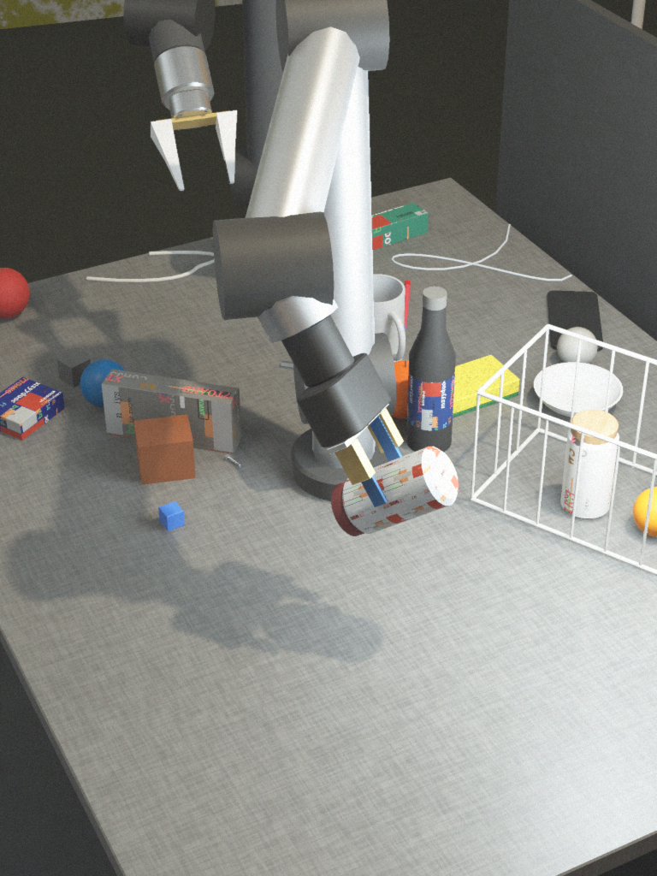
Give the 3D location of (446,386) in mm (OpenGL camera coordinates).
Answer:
(152, 66, -2015)

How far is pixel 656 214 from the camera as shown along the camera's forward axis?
2382mm

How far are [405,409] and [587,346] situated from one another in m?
0.293

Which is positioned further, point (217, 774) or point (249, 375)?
point (249, 375)

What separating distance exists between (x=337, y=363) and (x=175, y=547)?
41.3cm

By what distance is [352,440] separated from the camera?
5.335ft

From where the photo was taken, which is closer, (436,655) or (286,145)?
(286,145)

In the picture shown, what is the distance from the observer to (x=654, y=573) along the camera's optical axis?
1877 millimetres

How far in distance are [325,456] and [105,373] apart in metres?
0.342

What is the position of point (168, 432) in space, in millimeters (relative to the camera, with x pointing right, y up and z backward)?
(-205, 7, -2014)

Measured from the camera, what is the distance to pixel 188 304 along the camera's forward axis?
7.810 feet

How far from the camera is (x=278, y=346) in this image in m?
2.286

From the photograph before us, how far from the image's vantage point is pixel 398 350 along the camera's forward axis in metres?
2.187

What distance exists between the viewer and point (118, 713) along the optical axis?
1.703 m

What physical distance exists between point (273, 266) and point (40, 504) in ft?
1.887

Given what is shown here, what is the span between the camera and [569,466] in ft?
6.331

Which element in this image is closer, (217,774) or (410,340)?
(217,774)
